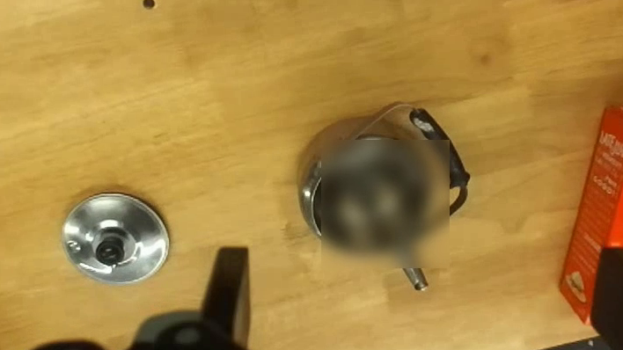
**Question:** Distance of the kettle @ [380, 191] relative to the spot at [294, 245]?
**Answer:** 118 millimeters

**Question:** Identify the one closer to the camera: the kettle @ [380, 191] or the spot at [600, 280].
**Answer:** The spot at [600, 280]

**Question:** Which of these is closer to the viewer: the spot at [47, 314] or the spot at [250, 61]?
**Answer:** The spot at [250, 61]

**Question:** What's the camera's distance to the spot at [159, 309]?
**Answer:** 635 millimeters

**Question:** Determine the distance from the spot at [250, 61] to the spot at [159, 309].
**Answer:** 265 millimeters

